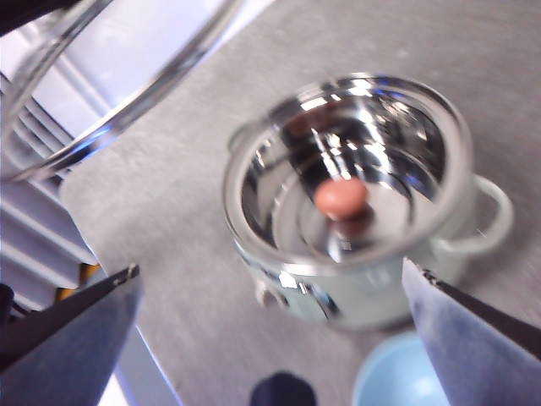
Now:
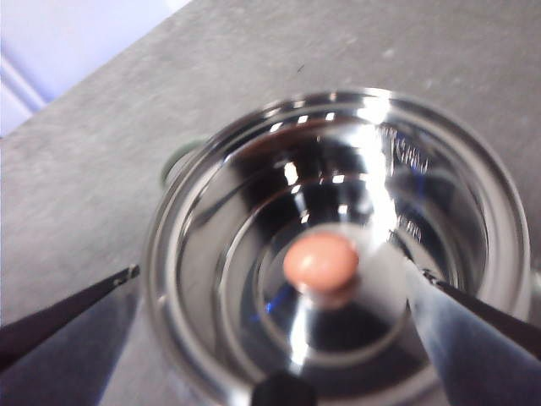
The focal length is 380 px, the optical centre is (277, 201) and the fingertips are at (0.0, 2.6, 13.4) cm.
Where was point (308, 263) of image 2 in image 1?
[332, 197]
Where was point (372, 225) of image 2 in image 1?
[379, 175]
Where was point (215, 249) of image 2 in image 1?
[271, 198]
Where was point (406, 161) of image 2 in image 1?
[399, 125]
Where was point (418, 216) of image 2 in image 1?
[413, 166]
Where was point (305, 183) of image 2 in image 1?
[331, 151]
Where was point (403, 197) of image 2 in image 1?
[402, 154]
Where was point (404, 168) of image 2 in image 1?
[398, 131]
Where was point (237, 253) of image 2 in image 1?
[287, 201]
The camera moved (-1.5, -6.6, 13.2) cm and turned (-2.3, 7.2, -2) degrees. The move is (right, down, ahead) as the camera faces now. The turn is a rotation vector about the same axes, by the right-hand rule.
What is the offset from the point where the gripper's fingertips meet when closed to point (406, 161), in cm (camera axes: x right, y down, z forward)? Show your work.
Match in image 1: (399, 125)
Lens distortion: small
Corrected for the turn = (399, 125) rotated by (2.3, -7.2, 2) degrees = (352, 115)
Shift in x = 352 − 406 = -54 px
Pixels from centre = 352 − 277 = 75 px
Depth = (focal length × move right − pixels from centre × move ahead) / shift = (380 × (-1.5) − 75 × 13.2) / (-54) = (-570 − 990) / (-54) = -1560 / (-54) = 28.9 cm
Right of the camera = (x − centre x) × depth / focal length = (406 − 277) × 28.9 / 380 = 9.8 cm
Down from the camera = (y − centre y) × depth / focal length = (161 − 201) × 28.9 / 380 = -3.0 cm
From the fingertips = (right, down, depth) − fingertips = (9.8, -3.0, 28.9) − (0.0, 2.6, 13.4) = (9.8, -5.6, 15.5) cm
If I closed now, would that point be between the fingertips? no
